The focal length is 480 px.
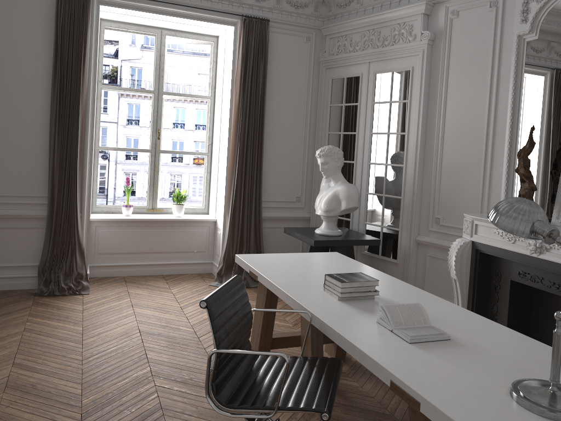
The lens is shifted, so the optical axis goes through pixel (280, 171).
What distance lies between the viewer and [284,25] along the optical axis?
19.4 feet

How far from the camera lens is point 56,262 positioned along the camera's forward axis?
4.99m

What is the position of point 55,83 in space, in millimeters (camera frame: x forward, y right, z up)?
(4930, -2295, 897)

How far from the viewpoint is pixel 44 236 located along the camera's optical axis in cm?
505

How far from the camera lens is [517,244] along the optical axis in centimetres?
355

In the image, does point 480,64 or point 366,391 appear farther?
point 480,64

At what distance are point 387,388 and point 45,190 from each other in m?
3.83

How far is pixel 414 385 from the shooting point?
5.77ft

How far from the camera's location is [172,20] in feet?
18.7

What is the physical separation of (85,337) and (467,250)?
10.3 feet

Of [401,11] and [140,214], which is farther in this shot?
[140,214]

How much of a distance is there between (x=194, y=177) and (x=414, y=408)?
772 centimetres

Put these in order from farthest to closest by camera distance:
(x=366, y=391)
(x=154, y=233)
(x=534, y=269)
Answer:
(x=154, y=233)
(x=534, y=269)
(x=366, y=391)

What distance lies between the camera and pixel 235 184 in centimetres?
569

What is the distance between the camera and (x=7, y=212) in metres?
4.88

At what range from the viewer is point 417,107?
4874 millimetres

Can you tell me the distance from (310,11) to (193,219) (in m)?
2.95

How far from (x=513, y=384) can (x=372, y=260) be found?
3.55 meters

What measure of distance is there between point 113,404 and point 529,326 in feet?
10.3

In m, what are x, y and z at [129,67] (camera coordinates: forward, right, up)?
(8.63, -2.70, 1.85)

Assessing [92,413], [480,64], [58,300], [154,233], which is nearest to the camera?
[92,413]

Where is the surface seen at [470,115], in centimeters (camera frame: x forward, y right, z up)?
(449, 176, 51)

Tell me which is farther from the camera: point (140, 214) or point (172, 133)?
point (172, 133)
